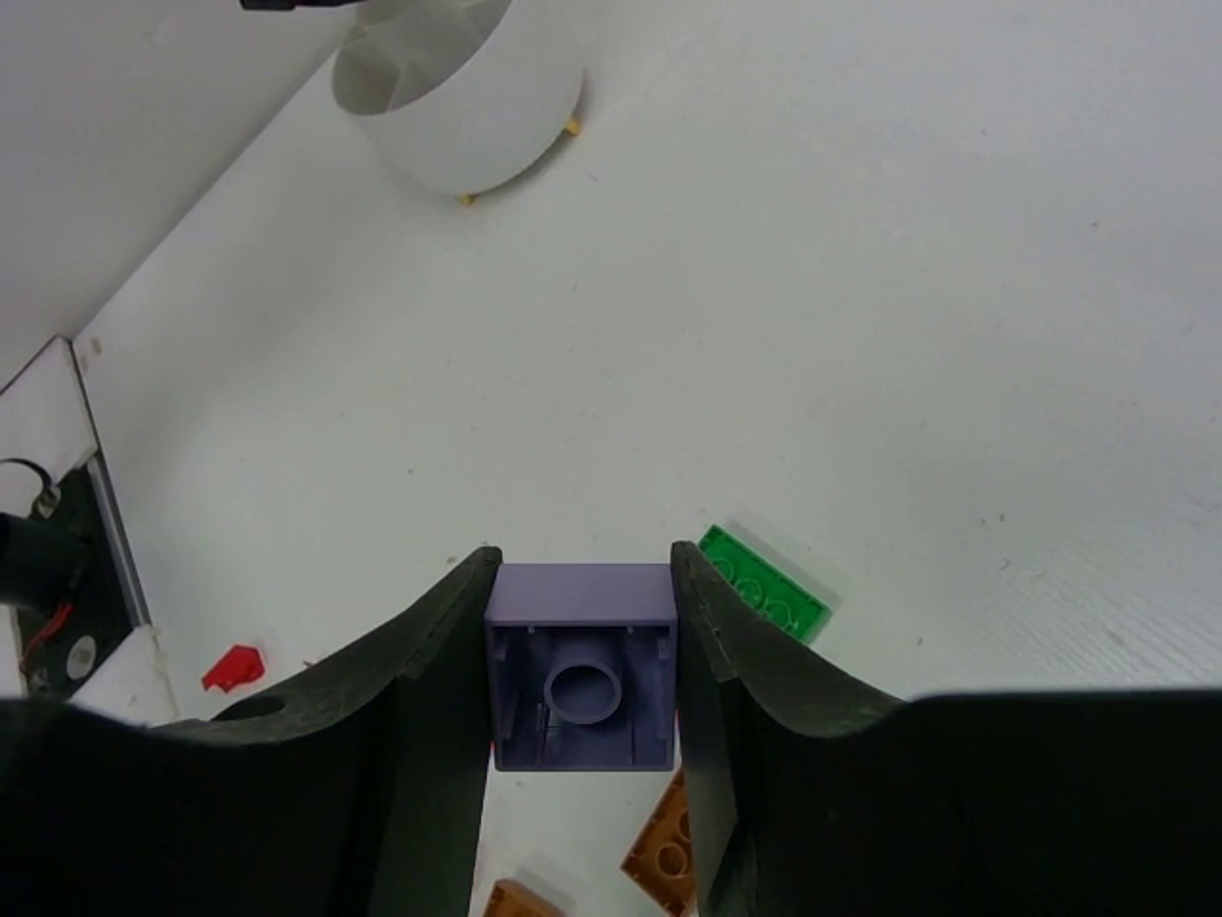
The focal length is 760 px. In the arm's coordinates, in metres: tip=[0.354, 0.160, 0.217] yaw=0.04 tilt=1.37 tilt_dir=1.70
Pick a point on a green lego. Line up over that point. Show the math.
Green lego: at (760, 583)
Spot straight below the gripper: (801, 709)
Offset right in the picture ≈ -0.009 m
Offset up in the picture ≈ 0.051 m
Picture right, in the arm's axes = (cos(yaw), sin(yaw)) = (cos(0.04), sin(0.04)) = (0.999, 0.040)
Picture up, in the arm's axes = (-sin(yaw), cos(yaw)) = (-0.040, 0.999)
Move = offset right * picture right + offset up * picture up = -0.009 * (0.999, 0.040) + 0.051 * (-0.040, 0.999) = (-0.011, 0.051) m
New position = tip + move = (0.354, 0.160) + (-0.011, 0.051) = (0.343, 0.211) m
Distance to move = sqrt((-0.011)^2 + 0.051^2) = 0.052 m
Lined up already (within 0.02 m)? 0.052 >= 0.02, so no
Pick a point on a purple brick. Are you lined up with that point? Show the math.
Purple brick: at (583, 635)
Spot straight below the gripper: (801, 709)
Offset right in the picture ≈ 0.006 m (measured parallel to the ground, though from here the point appears left of the landing spot)
Offset up in the picture ≈ -0.018 m (measured parallel to the ground, though from here the point appears above the landing spot)
Picture right, in the arm's axes = (cos(yaw), sin(yaw)) = (cos(0.04), sin(0.04)) = (0.999, 0.040)
Picture up, in the arm's axes = (-sin(yaw), cos(yaw)) = (-0.040, 0.999)
Move = offset right * picture right + offset up * picture up = 0.006 * (0.999, 0.040) + (-0.018) * (-0.040, 0.999) = (0.007, -0.018) m
New position = tip + move = (0.354, 0.160) + (0.007, -0.018) = (0.361, 0.142) m
Distance to move = sqrt(0.007^2 + (-0.018)^2) = 0.019 m
Lined up (within 0.02 m)? 0.019 < 0.02, so yes
